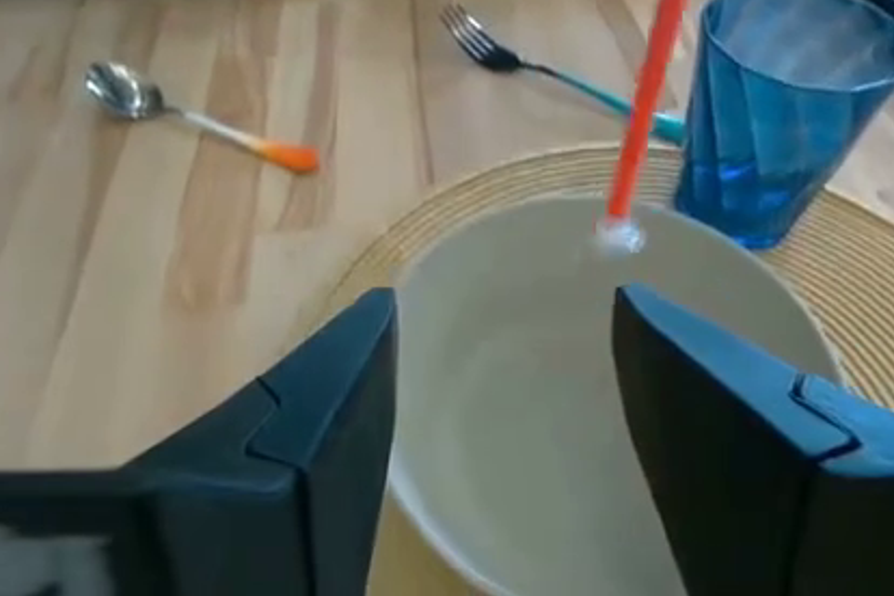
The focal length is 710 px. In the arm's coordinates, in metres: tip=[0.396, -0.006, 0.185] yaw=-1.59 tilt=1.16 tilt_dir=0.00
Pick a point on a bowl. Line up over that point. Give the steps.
Bowl: pixel (502, 307)
Going straight down, the gripper lands: below the picture
Offset right in the picture ≈ 0.003 m
Offset up in the picture ≈ 0.131 m
Picture right, in the arm's axes = (cos(yaw), sin(yaw)) = (cos(-1.59), sin(-1.59)) = (-0.019, -1.000)
Picture up, in the arm's axes = (-sin(yaw), cos(yaw)) = (1.000, -0.019)
Move = offset right · picture right + offset up · picture up = 0.003 · (-0.019, -1.000) + 0.131 · (1.000, -0.019) = (0.131, -0.005) m
Goal = tip + move = (0.396, -0.006) + (0.131, -0.005) = (0.527, -0.011) m
Length of the move = √(0.131² + (-0.005)²) = 0.131 m
Already lined up (within 0.02 m)? 0.131 ≥ 0.02, so no
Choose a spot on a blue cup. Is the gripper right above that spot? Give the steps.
Blue cup: pixel (782, 102)
Going straight down, the gripper lands: below the picture
Offset right in the picture ≈ 0.123 m
Offset up in the picture ≈ 0.174 m
Picture right, in the arm's axes = (cos(yaw), sin(yaw)) = (cos(-1.59), sin(-1.59)) = (-0.019, -1.000)
Picture up, in the arm's axes = (-sin(yaw), cos(yaw)) = (1.000, -0.019)
Move = offset right · picture right + offset up · picture up = 0.123 · (-0.019, -1.000) + 0.174 · (1.000, -0.019) = (0.172, -0.126) m
Goal = tip + move = (0.396, -0.006) + (0.172, -0.126) = (0.568, -0.132) m
Length of the move = √(0.172² + (-0.126)²) = 0.213 m
Lined up (within 0.02 m)? 0.213 ≥ 0.02, so no
